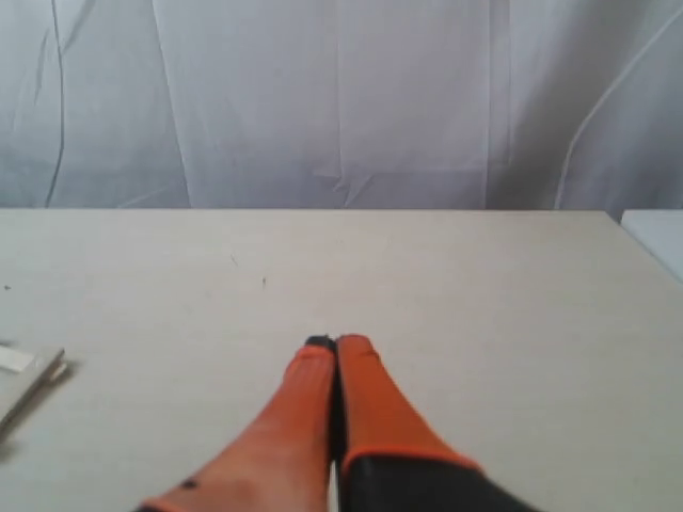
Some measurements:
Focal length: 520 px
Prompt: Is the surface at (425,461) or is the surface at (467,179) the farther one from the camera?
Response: The surface at (467,179).

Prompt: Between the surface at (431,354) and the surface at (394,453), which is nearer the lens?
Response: The surface at (394,453).

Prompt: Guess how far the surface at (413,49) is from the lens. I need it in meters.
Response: 0.713 m.

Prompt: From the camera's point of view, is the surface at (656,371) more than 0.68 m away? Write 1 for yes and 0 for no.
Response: 0

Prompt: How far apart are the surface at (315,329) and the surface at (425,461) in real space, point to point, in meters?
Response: 0.420 m.

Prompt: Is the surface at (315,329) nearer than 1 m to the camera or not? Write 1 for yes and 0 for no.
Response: 1

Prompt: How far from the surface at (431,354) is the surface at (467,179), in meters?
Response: 0.407 m.

